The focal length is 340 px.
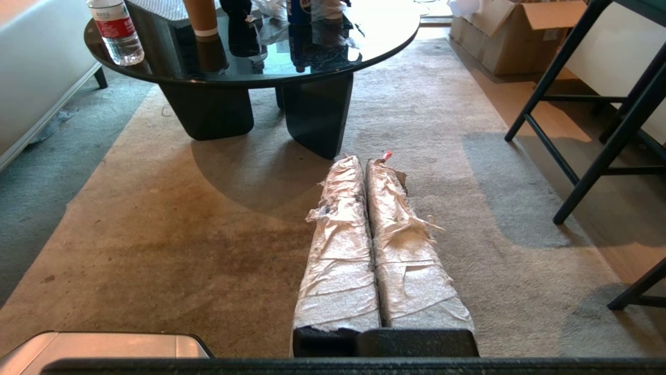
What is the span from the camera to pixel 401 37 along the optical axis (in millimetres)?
863

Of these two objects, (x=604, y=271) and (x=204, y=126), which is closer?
(x=604, y=271)

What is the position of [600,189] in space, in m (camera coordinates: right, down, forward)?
(0.889, -0.013, 1.106)

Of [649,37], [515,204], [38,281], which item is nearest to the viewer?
[38,281]

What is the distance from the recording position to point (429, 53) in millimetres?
1808

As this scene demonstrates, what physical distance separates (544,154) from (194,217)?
121.9cm

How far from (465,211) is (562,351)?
41.9 cm

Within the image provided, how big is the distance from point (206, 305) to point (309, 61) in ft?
2.049

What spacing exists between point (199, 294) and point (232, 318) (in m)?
0.112

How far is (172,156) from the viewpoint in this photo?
1.197 meters

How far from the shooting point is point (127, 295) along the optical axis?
32.73 inches

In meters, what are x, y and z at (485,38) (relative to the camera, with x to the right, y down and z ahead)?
(0.750, -0.756, 1.637)

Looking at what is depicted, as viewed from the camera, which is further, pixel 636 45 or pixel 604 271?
pixel 636 45

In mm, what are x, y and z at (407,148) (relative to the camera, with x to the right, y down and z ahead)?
(271, -161, 1233)

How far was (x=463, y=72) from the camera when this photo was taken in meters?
1.657

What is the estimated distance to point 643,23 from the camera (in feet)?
3.878

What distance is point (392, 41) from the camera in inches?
33.05

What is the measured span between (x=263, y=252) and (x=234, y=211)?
0.600 feet

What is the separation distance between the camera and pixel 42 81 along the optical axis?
1075 mm

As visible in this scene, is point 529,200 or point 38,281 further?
point 529,200

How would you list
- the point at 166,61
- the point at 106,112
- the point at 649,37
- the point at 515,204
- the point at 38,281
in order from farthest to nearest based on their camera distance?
the point at 106,112
the point at 649,37
the point at 515,204
the point at 38,281
the point at 166,61

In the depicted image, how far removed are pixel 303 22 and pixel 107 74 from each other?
4.064ft

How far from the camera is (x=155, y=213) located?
3.323 ft
